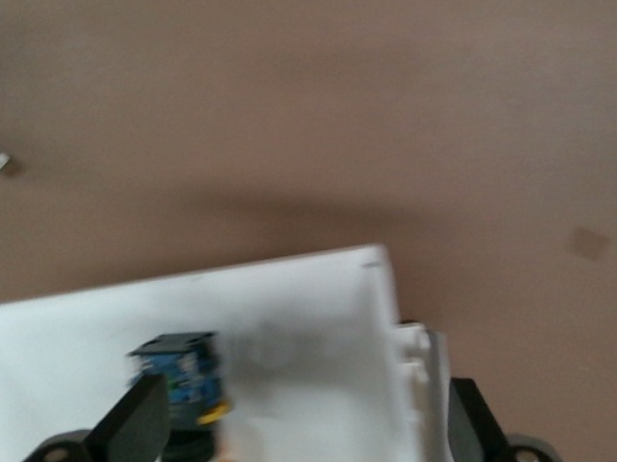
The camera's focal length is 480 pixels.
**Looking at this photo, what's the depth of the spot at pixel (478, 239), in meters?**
0.419 m

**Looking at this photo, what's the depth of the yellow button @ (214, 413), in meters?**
0.247 m

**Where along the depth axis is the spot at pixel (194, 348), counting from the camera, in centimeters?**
24.8 cm

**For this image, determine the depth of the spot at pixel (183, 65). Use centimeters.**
45.2 cm

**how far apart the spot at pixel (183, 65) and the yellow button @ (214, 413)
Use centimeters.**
32.9 cm

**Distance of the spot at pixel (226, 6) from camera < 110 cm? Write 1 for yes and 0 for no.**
1

